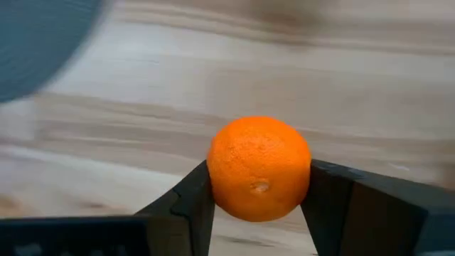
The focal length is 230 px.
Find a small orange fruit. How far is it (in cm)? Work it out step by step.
Position in the image: (259, 156)
Edges: (259, 116), (259, 221)
Span in the image = 221 - 116 = 105 px
True span: about 4.0 cm
Depth = focal length * true span / span in the image = 230 * 4.0 / 105 = 8.8 cm
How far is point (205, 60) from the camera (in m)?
0.146
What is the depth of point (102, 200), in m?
0.202
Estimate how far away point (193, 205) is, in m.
0.065
